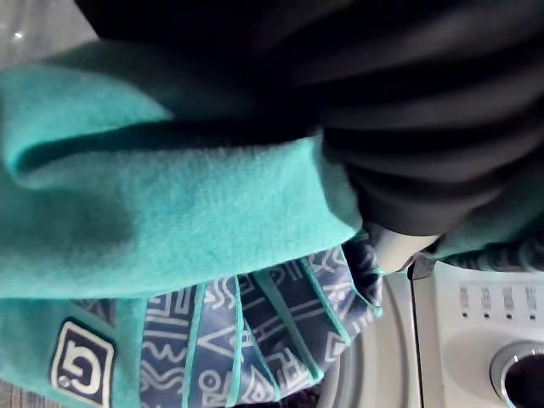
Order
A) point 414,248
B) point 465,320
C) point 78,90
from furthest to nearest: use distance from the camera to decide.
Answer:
1. point 465,320
2. point 414,248
3. point 78,90

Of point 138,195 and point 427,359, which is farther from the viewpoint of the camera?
point 427,359

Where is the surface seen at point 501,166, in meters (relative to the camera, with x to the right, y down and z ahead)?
(0.057, -0.012, 0.066)

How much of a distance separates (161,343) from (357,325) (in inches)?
2.62

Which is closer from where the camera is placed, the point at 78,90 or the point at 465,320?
the point at 78,90

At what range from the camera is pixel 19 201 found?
0.216 feet

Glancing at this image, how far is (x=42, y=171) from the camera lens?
0.067m

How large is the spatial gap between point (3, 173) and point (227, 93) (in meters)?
0.061

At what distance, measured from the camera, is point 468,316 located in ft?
0.946

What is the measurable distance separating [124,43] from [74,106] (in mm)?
21

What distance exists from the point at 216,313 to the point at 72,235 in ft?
0.144

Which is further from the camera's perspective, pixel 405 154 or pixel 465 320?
pixel 465 320

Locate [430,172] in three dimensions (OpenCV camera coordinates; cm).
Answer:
(4.0, -1.1, 6.8)

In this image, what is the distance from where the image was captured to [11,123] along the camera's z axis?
0.205 ft

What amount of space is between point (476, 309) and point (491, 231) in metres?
0.256

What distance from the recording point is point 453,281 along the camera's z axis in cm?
30.1

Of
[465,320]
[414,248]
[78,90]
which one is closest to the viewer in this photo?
[78,90]

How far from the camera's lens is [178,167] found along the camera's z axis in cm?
6.7

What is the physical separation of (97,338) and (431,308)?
34.0 centimetres

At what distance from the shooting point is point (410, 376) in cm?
30.6

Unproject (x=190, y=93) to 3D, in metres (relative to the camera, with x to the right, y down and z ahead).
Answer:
(-0.024, -0.032, 0.069)

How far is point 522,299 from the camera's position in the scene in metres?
0.265

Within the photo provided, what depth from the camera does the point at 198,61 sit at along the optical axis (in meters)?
0.068
